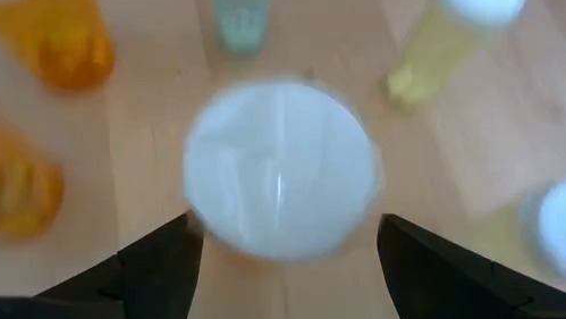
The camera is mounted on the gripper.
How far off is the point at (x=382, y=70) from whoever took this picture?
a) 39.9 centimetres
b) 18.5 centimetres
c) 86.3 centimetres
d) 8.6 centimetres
b) 18.5 centimetres

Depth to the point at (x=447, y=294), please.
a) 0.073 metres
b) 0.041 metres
a) 0.073 metres

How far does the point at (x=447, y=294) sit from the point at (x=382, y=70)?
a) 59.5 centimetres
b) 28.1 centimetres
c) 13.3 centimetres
c) 13.3 centimetres

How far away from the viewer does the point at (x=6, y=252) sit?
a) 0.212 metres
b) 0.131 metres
b) 0.131 metres

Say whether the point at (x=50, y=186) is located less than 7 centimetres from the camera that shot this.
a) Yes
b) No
b) No

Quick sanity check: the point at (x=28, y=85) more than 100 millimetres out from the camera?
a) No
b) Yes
b) Yes

